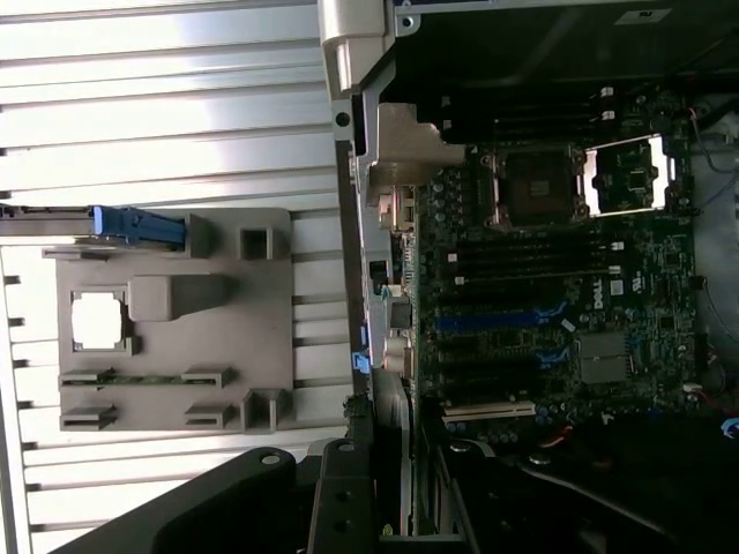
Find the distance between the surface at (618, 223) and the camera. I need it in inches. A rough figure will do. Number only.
16
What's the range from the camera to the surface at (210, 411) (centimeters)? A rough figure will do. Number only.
41
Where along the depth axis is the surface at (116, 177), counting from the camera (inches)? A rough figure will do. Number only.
17
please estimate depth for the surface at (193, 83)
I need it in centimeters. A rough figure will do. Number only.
42
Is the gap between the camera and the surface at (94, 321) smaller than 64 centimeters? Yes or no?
Yes
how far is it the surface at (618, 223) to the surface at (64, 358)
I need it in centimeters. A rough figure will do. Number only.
53
